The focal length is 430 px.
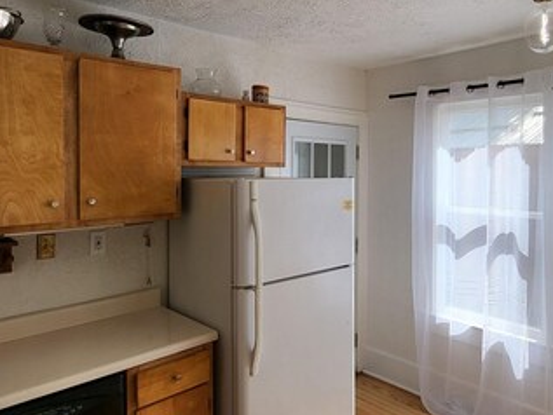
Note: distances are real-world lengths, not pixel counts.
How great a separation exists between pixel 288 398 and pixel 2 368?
115 cm

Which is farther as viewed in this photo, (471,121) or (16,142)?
(471,121)

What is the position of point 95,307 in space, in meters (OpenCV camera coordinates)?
(-0.84, 0.46, 2.34)

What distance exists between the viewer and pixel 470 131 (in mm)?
2615

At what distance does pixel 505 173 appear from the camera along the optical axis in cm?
242

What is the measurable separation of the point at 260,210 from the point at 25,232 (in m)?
0.91

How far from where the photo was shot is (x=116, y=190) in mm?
2068

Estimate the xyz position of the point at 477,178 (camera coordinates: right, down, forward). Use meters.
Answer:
(1.33, -0.19, 2.60)

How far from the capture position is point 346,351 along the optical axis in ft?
7.65

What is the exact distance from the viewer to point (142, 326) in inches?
87.8

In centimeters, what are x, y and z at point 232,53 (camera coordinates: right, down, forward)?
(-24, -98, 266)

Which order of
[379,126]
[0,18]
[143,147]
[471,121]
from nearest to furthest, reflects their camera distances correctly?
1. [0,18]
2. [143,147]
3. [471,121]
4. [379,126]

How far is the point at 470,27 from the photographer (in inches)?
88.1

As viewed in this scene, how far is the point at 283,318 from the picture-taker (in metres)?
2.10

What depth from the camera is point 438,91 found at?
107 inches

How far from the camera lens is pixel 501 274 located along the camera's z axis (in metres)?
2.51

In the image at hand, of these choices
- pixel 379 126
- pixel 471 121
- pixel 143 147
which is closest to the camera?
pixel 143 147

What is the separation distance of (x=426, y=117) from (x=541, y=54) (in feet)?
2.68

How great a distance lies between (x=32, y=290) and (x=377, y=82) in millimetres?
2544

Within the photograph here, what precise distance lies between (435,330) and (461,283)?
1.36 ft

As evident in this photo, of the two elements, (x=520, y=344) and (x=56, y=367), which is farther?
(x=520, y=344)

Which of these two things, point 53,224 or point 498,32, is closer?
point 53,224

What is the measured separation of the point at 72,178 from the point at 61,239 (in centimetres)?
41
